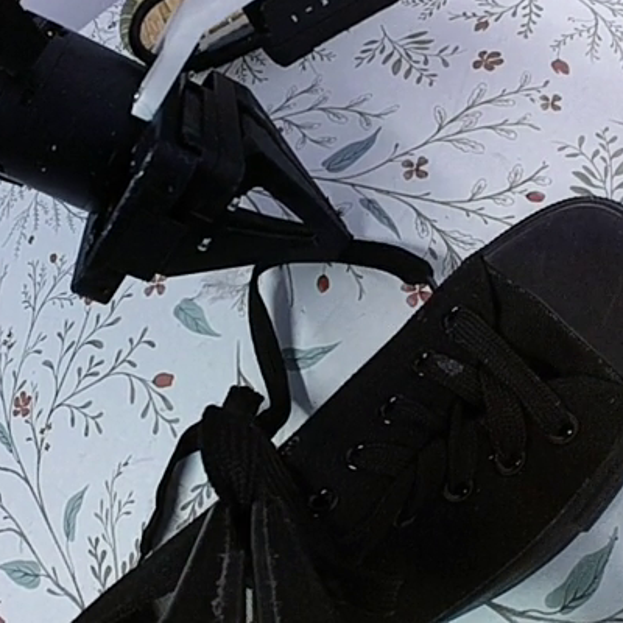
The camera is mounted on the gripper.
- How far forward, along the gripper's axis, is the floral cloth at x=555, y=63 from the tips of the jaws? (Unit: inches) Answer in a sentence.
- The axial distance from the jaws to the floral cloth at x=555, y=63 is 7.1 inches.
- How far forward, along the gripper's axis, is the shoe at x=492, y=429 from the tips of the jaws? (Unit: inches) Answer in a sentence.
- The axial distance from the jaws to the shoe at x=492, y=429 is 1.1 inches.
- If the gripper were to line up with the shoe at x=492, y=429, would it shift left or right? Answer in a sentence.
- To center on the shoe at x=492, y=429, the arm must translate right.
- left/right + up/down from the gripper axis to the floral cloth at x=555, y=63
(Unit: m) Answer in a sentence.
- Aligning the claw with the floral cloth at x=555, y=63 in gripper coordinates takes 0.158 metres to the right and 0.075 metres up.
